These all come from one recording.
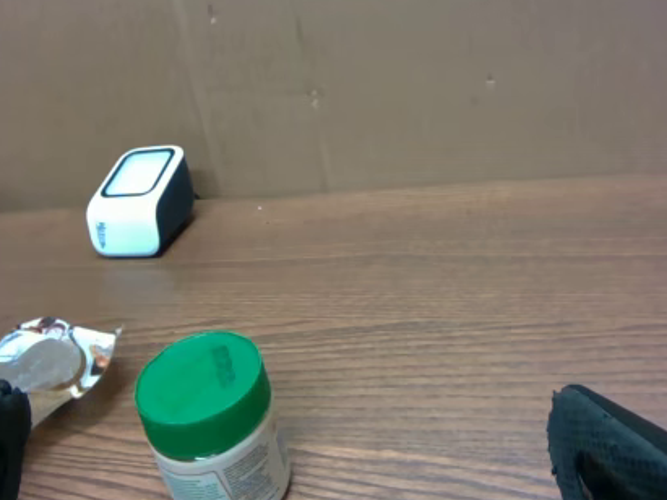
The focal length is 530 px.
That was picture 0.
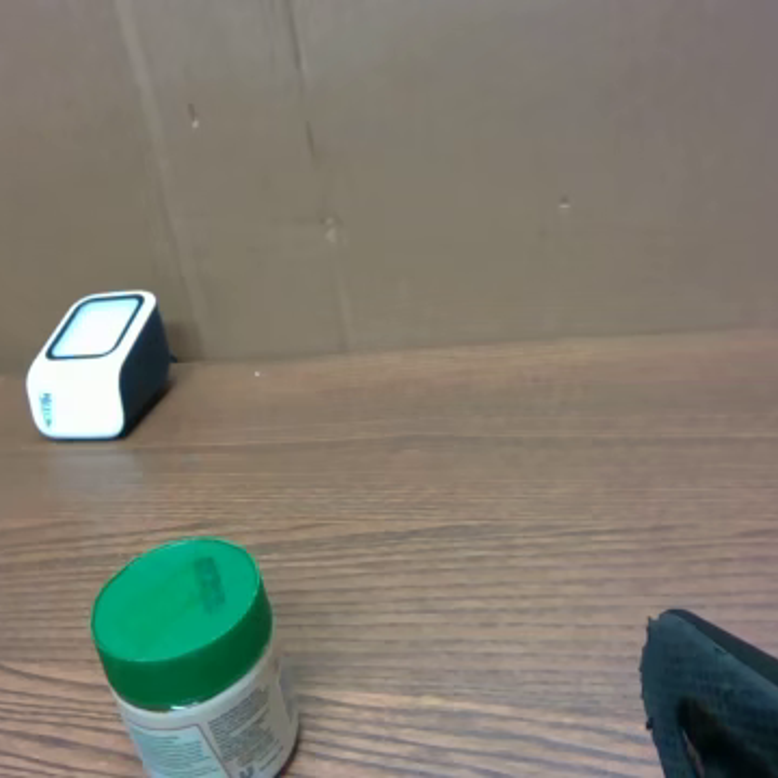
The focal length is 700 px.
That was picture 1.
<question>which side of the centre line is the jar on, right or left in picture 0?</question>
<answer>Left</answer>
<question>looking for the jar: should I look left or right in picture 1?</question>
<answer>Left</answer>
